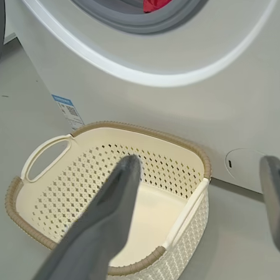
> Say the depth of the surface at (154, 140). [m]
0.547 m
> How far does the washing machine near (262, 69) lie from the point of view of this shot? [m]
0.361 m
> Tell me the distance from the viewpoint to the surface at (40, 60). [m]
0.642 m
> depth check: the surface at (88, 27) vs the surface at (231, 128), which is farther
The surface at (88, 27)
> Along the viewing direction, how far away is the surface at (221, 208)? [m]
0.562 m
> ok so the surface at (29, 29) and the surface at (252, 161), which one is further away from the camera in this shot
The surface at (29, 29)
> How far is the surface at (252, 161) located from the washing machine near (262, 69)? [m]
0.170 m
